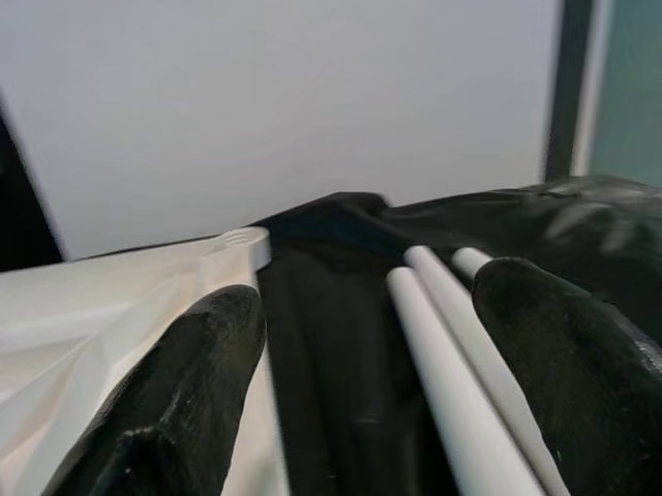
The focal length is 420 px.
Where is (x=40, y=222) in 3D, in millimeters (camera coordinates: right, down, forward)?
(-414, -38, 581)

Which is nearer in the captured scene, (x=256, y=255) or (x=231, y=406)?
(x=231, y=406)

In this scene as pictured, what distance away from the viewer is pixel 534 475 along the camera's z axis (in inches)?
7.08

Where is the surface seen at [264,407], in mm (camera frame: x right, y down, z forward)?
(-41, 88, 235)

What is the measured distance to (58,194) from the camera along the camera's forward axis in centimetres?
56.7

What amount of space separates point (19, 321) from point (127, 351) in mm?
139

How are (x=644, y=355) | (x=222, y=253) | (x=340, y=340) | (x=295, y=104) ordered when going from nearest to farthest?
(x=644, y=355), (x=340, y=340), (x=222, y=253), (x=295, y=104)

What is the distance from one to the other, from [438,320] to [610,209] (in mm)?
295

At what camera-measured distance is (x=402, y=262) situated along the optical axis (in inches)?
17.07

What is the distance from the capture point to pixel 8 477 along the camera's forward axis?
0.222 m

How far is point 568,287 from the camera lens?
0.080 m

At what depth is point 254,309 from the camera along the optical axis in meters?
0.098

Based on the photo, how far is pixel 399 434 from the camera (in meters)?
0.234

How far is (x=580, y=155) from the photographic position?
0.739 metres

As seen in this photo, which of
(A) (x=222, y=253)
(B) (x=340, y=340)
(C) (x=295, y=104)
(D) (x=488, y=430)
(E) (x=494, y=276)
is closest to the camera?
(E) (x=494, y=276)

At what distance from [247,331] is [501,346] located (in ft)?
0.183

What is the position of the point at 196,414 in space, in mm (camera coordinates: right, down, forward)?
(-21, 25, 64)

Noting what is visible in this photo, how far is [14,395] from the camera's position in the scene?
0.276m

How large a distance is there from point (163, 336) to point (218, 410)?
1.6 cm

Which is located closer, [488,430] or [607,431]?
[607,431]

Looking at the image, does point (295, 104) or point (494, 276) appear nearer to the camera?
point (494, 276)

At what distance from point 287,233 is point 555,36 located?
1.709 feet

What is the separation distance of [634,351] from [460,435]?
160mm
